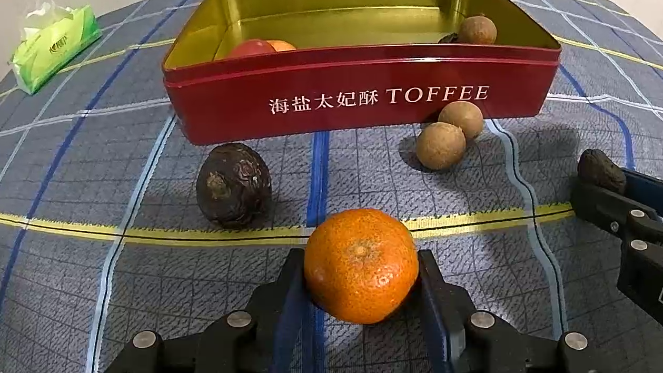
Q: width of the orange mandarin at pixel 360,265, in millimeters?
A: 38
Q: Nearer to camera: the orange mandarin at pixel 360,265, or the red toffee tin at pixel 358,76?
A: orange mandarin
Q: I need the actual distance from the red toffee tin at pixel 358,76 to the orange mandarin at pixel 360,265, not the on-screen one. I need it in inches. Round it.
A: 4
